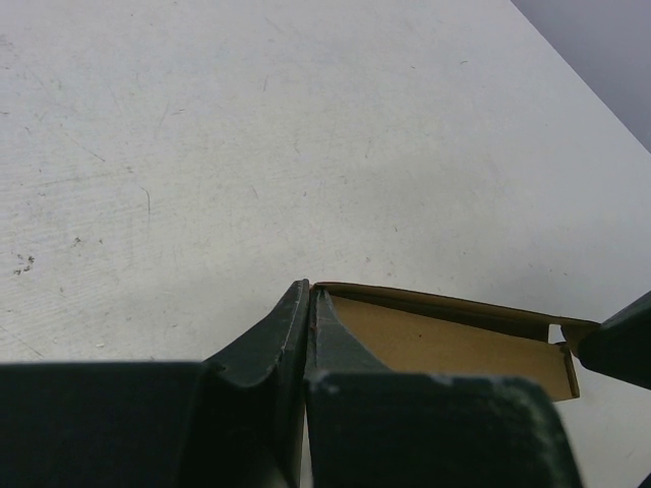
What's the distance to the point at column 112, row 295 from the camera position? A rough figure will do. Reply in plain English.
Along the camera's viewing axis, the point at column 112, row 295 is 21 centimeters out.

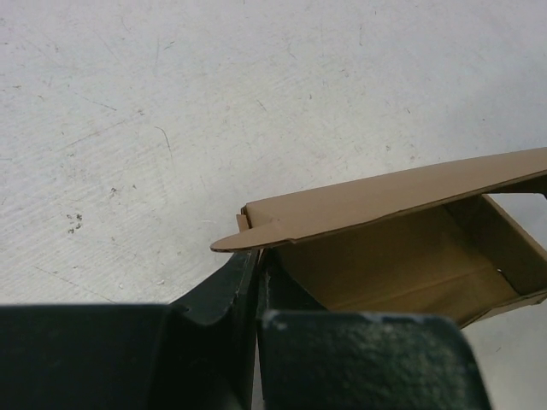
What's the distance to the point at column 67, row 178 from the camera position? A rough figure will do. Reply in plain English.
Along the camera's viewing axis, the point at column 67, row 178 is 19 centimeters out.

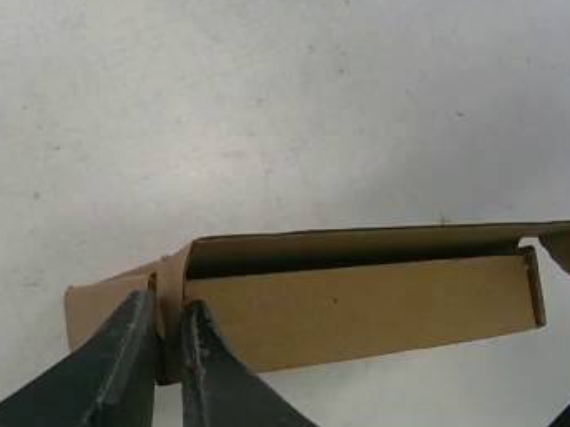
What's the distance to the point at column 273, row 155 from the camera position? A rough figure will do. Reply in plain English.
Along the camera's viewing axis, the point at column 273, row 155 is 28 centimeters out.

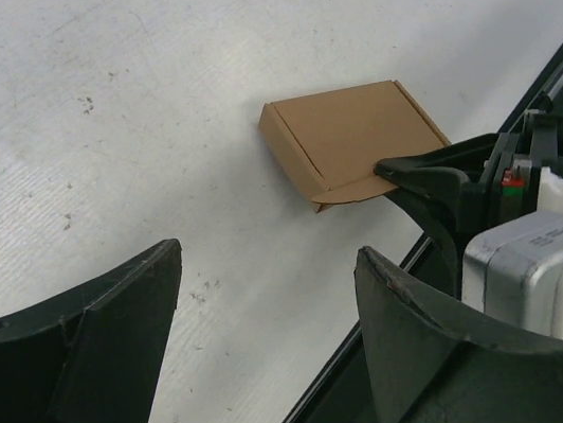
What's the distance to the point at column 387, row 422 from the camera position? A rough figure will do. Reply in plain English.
Along the camera's viewing axis, the point at column 387, row 422 is 10 centimeters out.

